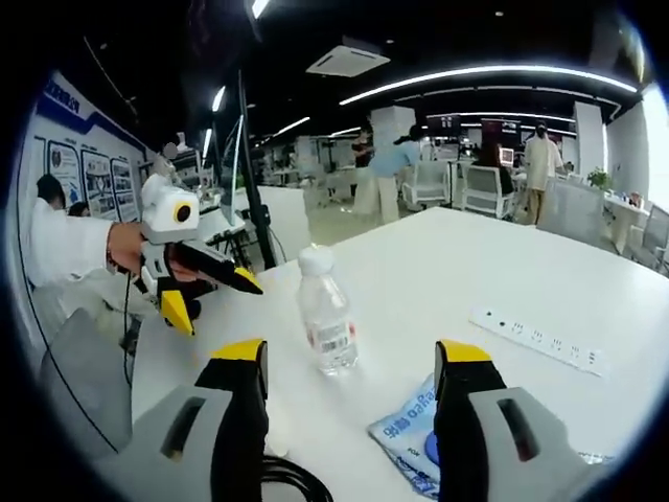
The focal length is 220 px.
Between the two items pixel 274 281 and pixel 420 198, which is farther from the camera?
pixel 420 198

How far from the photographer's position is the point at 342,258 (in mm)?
583

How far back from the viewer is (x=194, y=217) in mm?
228

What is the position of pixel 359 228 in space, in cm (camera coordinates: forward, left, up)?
(304.4, -16.9, 21.2)

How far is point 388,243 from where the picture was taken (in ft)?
2.106

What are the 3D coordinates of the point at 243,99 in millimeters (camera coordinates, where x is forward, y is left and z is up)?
(469, 289, 401)

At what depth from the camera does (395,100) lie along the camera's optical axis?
4.797 meters

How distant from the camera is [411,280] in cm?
44.9

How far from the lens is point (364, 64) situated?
248.5 cm

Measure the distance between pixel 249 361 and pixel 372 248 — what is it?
558 mm

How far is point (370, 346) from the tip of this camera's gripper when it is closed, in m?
0.199

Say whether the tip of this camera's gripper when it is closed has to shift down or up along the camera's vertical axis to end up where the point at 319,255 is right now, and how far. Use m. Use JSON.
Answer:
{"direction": "up", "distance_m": 0.045}

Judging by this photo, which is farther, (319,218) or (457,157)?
(319,218)

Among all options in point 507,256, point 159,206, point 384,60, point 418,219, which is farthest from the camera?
point 384,60

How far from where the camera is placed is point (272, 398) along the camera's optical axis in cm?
22.0

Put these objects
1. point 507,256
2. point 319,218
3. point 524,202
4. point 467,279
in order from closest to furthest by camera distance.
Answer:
1. point 467,279
2. point 507,256
3. point 524,202
4. point 319,218

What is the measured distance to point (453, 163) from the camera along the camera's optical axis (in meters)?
2.875

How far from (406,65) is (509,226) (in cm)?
392.3

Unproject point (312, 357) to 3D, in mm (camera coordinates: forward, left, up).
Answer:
(289, 51, -165)

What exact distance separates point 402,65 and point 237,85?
397.4 cm

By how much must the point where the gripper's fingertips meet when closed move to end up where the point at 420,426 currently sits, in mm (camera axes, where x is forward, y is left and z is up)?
(35, -66, -136)

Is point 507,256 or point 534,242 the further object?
point 534,242

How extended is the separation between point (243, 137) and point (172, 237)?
1.344 ft

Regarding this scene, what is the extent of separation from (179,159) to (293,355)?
5.019 m

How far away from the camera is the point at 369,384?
238mm

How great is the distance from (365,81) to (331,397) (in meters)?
4.993

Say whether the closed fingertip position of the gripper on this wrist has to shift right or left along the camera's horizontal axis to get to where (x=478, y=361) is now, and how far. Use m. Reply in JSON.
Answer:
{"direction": "right", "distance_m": 0.041}
